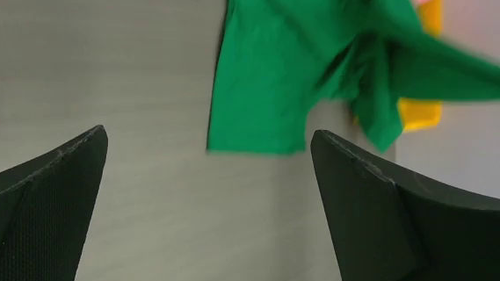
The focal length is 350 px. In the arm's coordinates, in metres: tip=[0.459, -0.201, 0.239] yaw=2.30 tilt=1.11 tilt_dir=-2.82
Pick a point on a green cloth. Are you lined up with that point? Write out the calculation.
Green cloth: pixel (317, 31)
Where the gripper would land, going straight down: (63, 128)
Gap right in the picture: about 0.361 m
Gap up in the picture: about 0.147 m
Picture right, in the arm's axes = (cos(yaw), sin(yaw)) = (cos(2.30), sin(2.30)) = (-0.666, 0.746)
Picture up, in the arm's axes = (-sin(yaw), cos(yaw)) = (-0.746, -0.666)
Move = gap right * picture right + gap up * picture up = 0.361 * (-0.666, 0.746) + 0.147 * (-0.746, -0.666) = (-0.350, 0.171) m
Target = tip + move = (0.459, -0.201) + (-0.350, 0.171) = (0.109, -0.030) m
Length of the move = sqrt((-0.350)^2 + 0.171^2) = 0.390 m
Lined up (within 0.02 m)? 0.390 >= 0.02, so no
